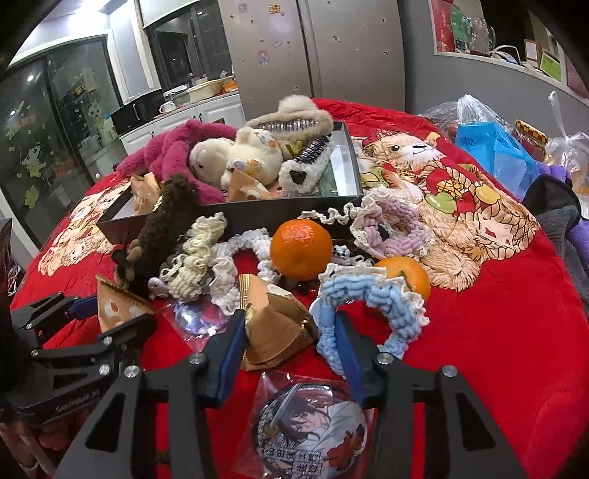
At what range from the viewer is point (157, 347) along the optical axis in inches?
5.19

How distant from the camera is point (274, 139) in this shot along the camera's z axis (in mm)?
214

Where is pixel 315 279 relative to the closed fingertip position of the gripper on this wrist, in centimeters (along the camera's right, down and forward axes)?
(1.6, -2.0, 2.1)

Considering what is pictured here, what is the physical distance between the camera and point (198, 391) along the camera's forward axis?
6.1 cm

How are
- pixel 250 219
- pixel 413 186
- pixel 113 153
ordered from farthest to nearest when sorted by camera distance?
pixel 113 153
pixel 413 186
pixel 250 219

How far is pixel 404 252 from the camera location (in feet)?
0.45

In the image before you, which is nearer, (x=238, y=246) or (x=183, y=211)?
(x=183, y=211)

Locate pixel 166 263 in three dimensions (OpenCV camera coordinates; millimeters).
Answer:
(-90, 6, 148)

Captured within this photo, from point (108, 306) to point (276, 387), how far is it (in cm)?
13.3

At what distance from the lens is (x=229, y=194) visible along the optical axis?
7.28 inches

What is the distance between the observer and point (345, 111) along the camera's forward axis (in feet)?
1.28

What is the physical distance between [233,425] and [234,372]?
0.143 ft

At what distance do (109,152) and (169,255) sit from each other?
2379 mm

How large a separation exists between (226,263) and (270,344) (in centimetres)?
6.0

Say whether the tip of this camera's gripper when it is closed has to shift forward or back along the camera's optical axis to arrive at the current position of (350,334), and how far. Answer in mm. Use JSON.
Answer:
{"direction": "back", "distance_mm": 38}

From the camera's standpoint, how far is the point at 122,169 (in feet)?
0.84

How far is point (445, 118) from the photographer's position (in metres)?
0.39

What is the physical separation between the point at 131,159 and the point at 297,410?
14.09 inches

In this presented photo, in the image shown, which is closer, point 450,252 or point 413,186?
point 450,252

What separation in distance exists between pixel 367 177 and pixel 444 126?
1.347ft

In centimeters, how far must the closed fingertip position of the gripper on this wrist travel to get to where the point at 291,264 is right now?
3.1

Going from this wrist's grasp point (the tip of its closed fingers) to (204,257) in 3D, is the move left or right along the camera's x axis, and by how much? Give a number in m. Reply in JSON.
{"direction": "left", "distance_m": 0.056}

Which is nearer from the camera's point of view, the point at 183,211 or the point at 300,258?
the point at 300,258

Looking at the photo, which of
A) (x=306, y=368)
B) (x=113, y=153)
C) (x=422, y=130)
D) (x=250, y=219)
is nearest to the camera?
(x=306, y=368)

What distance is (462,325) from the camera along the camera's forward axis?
0.11 meters

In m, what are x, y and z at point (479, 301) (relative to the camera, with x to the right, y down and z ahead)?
(0.133, 0.033, 0.114)

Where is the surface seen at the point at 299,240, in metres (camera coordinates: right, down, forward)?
(0.005, -0.008, 0.128)
